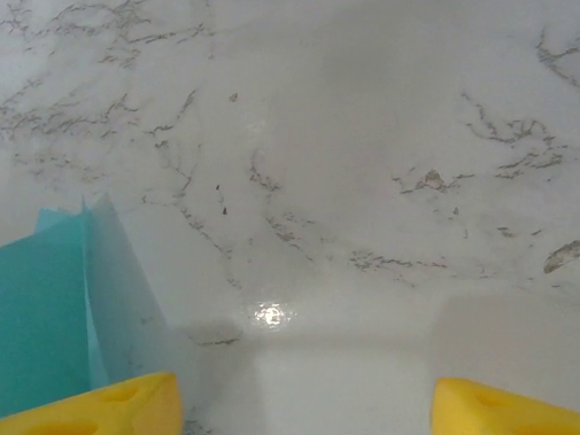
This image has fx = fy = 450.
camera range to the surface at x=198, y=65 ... 189 mm.
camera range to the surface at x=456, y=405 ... 77 mm.
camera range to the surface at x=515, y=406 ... 73 mm.
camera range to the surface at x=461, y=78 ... 139 mm.
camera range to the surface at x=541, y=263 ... 124 mm.
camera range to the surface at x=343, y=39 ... 159 mm.
